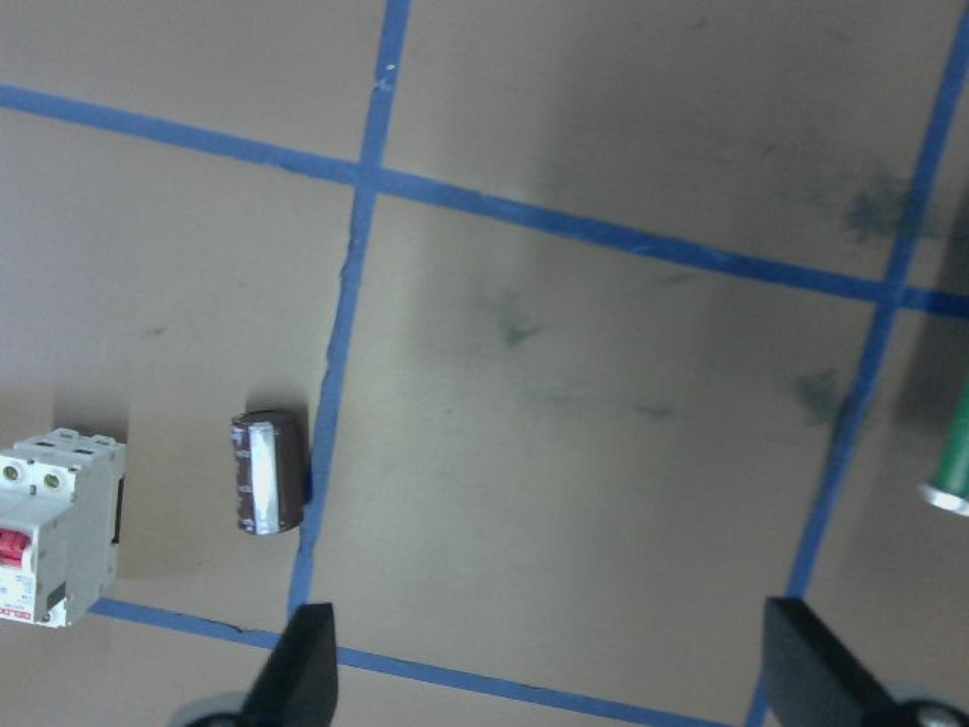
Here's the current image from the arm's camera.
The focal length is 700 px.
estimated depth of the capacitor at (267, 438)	32.2 cm
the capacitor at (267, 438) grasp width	3.2 cm
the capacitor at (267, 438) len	5.8 cm
